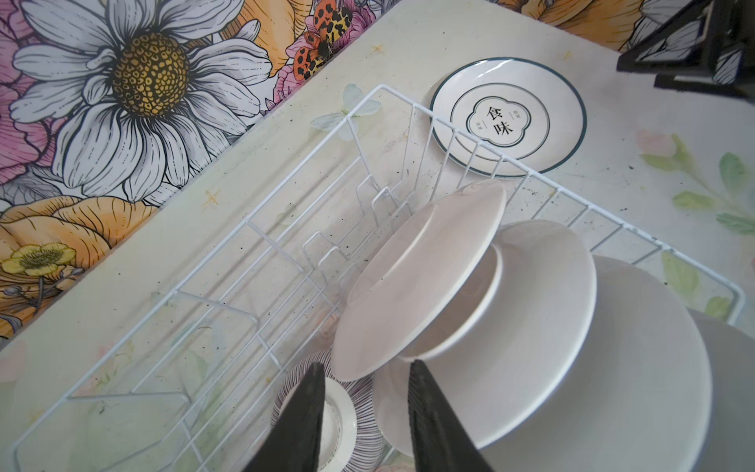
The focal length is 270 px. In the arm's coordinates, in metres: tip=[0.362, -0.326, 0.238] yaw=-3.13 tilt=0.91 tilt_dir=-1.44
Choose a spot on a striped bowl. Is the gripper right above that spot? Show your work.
Striped bowl: pixel (364, 441)
Spot straight below the gripper: (381, 373)
Gap right in the image ≈ -0.027 m
Gap up in the image ≈ -0.051 m
Image right, in the arm's axes = (cos(yaw), sin(yaw)) = (cos(-3.13), sin(-3.13)) = (-1.000, -0.012)
Image up, in the arm's axes = (-sin(yaw), cos(yaw)) = (0.012, -1.000)
Move = gap right × image right + gap up × image up = -0.027 × (-1.000, -0.012) + (-0.051) × (0.012, -1.000) = (0.026, 0.051) m
Goal = tip + move = (0.362, -0.326) + (0.026, 0.051) = (0.388, -0.275) m
Distance to move = √(0.026² + 0.051²) = 0.057 m
Lined up (within 0.02 m)? 0.057 ≥ 0.02, so no
